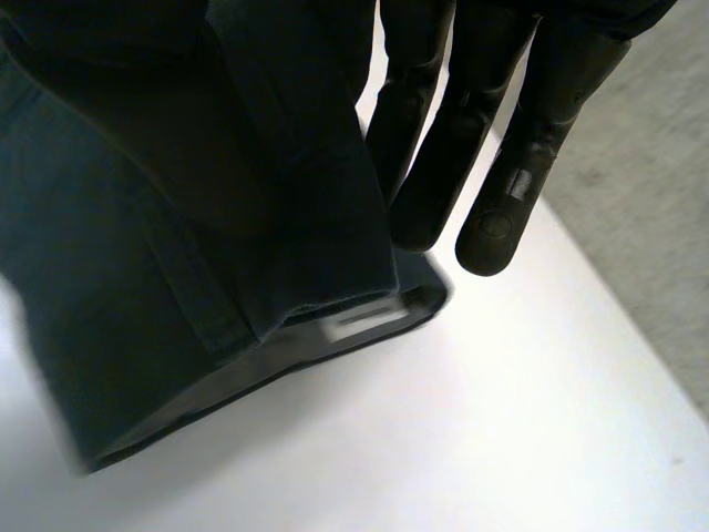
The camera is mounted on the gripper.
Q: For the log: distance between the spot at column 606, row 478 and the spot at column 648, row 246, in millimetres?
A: About 333mm
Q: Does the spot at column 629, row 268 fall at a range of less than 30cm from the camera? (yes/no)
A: No
